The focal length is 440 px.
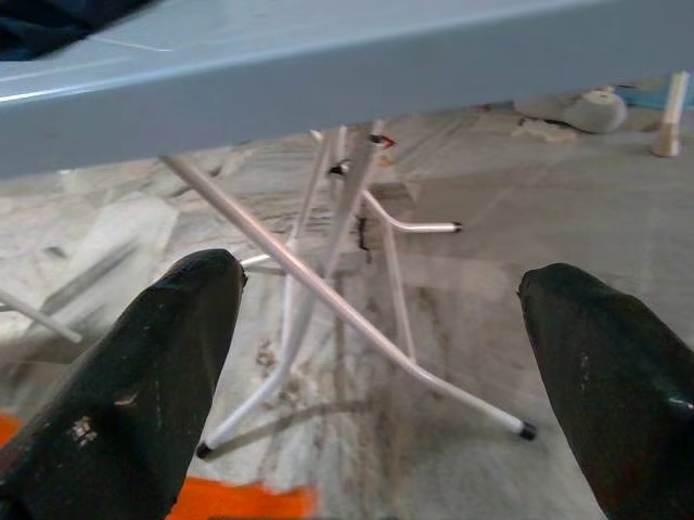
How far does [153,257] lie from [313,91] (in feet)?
3.979

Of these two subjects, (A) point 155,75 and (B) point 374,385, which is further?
(B) point 374,385

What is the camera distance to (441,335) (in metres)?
0.930

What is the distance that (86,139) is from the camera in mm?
217

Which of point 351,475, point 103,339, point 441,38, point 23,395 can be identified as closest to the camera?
point 103,339

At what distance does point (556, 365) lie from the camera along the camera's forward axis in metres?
0.084

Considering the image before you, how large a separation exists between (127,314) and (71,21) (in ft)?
0.890

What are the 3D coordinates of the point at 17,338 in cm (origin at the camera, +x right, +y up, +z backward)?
(-85.8, -21.4, -112.8)

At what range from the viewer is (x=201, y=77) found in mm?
199

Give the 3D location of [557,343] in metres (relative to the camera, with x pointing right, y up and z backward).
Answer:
(0.040, -0.017, -0.083)

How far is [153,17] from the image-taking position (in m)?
0.253

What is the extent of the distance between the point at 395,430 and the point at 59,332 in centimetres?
80.7

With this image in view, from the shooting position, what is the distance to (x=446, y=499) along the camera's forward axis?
72.4 cm

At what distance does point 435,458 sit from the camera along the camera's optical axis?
30.32 inches

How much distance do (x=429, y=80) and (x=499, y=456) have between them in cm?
73.6

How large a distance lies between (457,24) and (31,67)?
0.686ft

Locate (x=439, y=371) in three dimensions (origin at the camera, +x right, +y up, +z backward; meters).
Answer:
(0.182, -0.231, -0.876)

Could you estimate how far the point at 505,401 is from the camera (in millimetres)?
817

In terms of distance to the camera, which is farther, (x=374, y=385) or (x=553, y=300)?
(x=374, y=385)

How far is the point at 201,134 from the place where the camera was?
0.218 m

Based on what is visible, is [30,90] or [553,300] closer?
[553,300]

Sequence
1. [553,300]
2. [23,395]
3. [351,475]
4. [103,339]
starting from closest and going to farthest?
[103,339] → [553,300] → [351,475] → [23,395]

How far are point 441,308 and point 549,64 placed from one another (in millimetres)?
817
